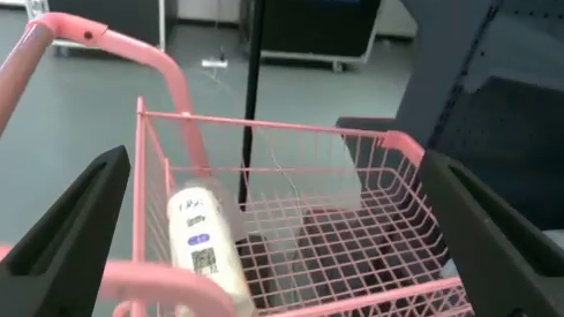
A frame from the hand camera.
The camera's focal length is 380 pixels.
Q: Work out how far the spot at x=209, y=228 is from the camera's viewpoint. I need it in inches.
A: about 16.5 inches
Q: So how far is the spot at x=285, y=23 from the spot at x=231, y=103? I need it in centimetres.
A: about 65.8 centimetres
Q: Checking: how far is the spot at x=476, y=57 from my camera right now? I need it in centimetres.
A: about 60.8 centimetres
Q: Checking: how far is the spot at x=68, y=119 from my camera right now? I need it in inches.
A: about 66.8 inches
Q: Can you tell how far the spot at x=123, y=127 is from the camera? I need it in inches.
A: about 68.0 inches
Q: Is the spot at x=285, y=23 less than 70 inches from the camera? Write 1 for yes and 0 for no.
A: 0
